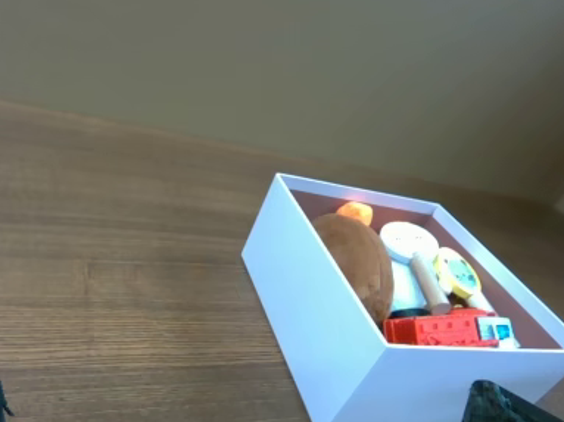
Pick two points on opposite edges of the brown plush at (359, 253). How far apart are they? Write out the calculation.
Real span ≈ 8.6 cm
Edges: (335, 214), (391, 303)
Apparent span = √((391 - 335)² + (303 - 214)²) = 105 px
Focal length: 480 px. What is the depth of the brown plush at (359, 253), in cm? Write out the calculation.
Depth = focal length · real span / apparent span = 480 · 8.6 / 105 = 39.3 cm
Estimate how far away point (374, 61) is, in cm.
67.4
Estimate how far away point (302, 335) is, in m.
0.34
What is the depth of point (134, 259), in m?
0.40
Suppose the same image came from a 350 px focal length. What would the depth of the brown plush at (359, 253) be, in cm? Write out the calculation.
Depth = focal length · real span / apparent span = 350 · 8.6 / 105 = 28.7 cm
